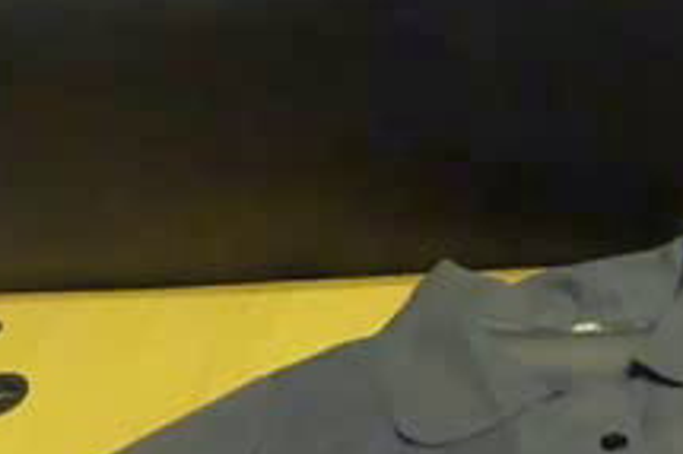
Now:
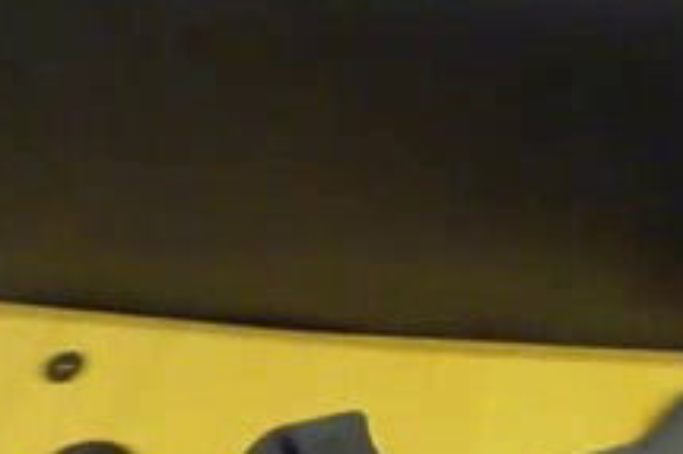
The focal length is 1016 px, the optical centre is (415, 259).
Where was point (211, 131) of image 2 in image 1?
[35, 136]
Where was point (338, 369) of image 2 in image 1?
[176, 311]
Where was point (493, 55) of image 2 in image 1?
[188, 55]
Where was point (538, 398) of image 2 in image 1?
[323, 315]
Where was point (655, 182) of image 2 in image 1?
[337, 130]
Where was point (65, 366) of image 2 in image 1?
out of view
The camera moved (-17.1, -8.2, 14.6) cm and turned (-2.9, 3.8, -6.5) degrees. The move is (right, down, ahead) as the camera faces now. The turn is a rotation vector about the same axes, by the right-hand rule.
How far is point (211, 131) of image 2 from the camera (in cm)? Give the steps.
Match in image 1: (35, 136)
Lens distortion: too large to triangulate
Depth by eye ≈ 41.9 cm
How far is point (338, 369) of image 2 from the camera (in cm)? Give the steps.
Match in image 1: (176, 311)
Lens distortion: too large to triangulate
Depth by eye ≈ 53.2 cm
